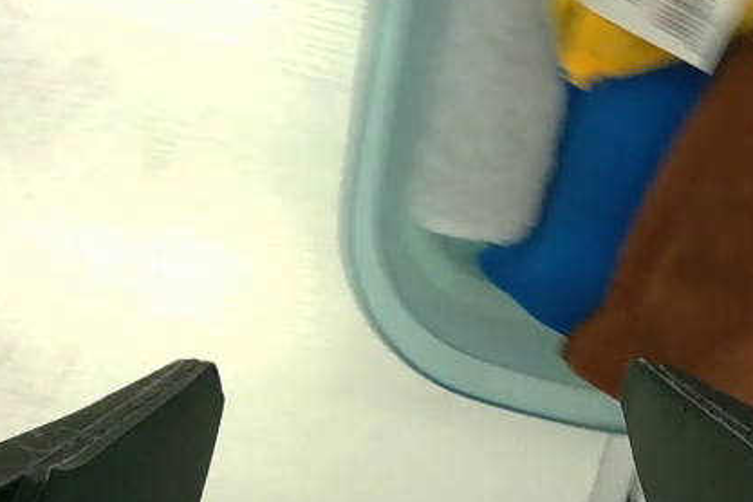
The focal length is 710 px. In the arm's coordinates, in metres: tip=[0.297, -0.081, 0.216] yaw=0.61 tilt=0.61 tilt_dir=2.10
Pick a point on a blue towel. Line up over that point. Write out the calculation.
Blue towel: pixel (620, 123)
Spot straight below the gripper: (393, 230)
Gap right in the image ≈ 0.090 m
Gap up in the image ≈ 0.043 m
Image right, in the arm's axes = (cos(yaw), sin(yaw)) = (cos(0.61), sin(0.61)) = (0.820, 0.573)
Image up, in the arm's axes = (-sin(yaw), cos(yaw)) = (-0.573, 0.820)
Move = gap right * image right + gap up * image up = 0.090 * (0.820, 0.573) + 0.043 * (-0.573, 0.820) = (0.049, 0.087) m
Target = tip + move = (0.297, -0.081) + (0.049, 0.087) = (0.346, 0.006) m
Length of the move = sqrt(0.049^2 + 0.087^2) = 0.100 m
Lined up before moving (within 0.02 m)? 0.100 >= 0.02, so no
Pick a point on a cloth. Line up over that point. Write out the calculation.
Cloth: pixel (748, 233)
Spot straight below the gripper: (393, 230)
Gap right in the image ≈ 0.125 m
Gap up in the image ≈ 0.008 m
Image right, in the arm's axes = (cos(yaw), sin(yaw)) = (cos(0.61), sin(0.61)) = (0.820, 0.573)
Image up, in the arm's axes = (-sin(yaw), cos(yaw)) = (-0.573, 0.820)
Move = gap right * image right + gap up * image up = 0.125 * (0.820, 0.573) + 0.008 * (-0.573, 0.820) = (0.098, 0.078) m
Target = tip + move = (0.297, -0.081) + (0.098, 0.078) = (0.395, -0.003) m
Length of the move = sqrt(0.098^2 + 0.078^2) = 0.125 m
Lined up before moving (within 0.02 m)? 0.125 >= 0.02, so no
